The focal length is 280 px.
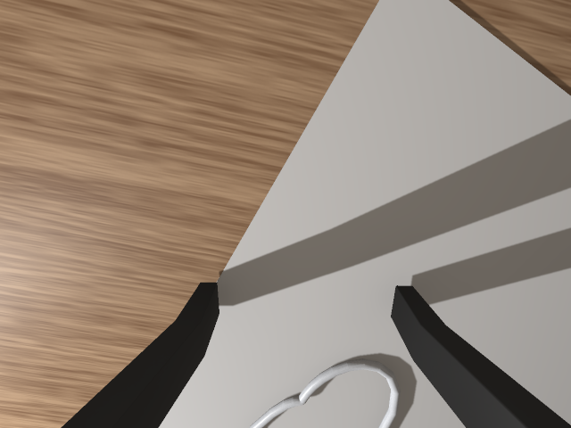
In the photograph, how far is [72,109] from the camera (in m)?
0.115

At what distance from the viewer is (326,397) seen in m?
0.170

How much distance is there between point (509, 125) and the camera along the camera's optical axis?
116 millimetres

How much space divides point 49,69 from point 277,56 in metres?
0.089

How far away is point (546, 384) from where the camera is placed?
16.7 centimetres

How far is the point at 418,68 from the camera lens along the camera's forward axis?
0.109 metres

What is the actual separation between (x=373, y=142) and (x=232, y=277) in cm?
9.1

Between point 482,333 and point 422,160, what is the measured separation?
105mm

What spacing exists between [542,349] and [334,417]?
0.125m

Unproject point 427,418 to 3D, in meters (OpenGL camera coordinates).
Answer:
(0.088, -0.127, -0.176)

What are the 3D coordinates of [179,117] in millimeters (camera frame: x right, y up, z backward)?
(-43, 40, -116)

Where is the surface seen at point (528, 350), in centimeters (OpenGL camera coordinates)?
(13.5, -7.6, -15.8)

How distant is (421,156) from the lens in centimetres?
12.1

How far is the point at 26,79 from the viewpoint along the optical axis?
0.111 m

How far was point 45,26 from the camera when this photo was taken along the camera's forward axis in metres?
0.105

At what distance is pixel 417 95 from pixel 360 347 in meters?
0.129

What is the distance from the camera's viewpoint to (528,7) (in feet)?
0.339

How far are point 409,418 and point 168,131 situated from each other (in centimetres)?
21.3
